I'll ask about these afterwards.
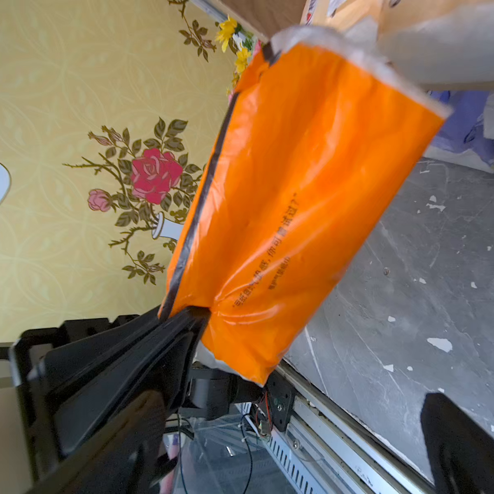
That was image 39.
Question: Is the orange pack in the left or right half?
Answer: right

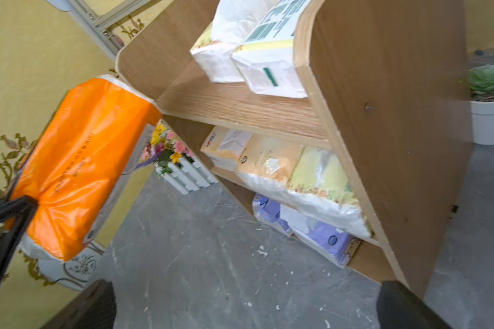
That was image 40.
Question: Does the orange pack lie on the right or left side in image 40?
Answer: left

